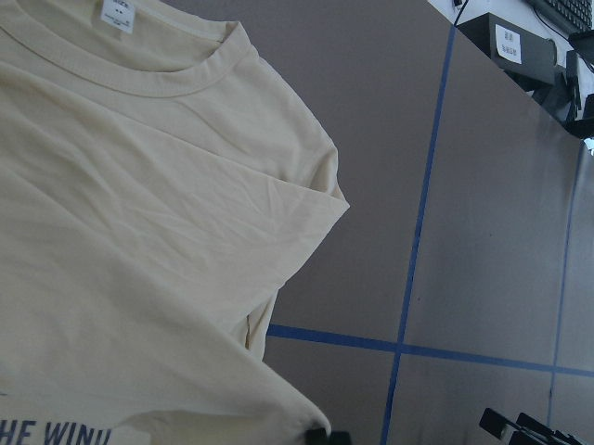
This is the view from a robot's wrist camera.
1. What's the z-distance of the surface at (544,330) from the camera?
I'd say 69.1 cm.
2. Depth to the surface at (54,14), please.
Looks like 27.5 cm.
3. Tell me if the surface at (455,407) is nearer to the camera than 73 cm.
Yes
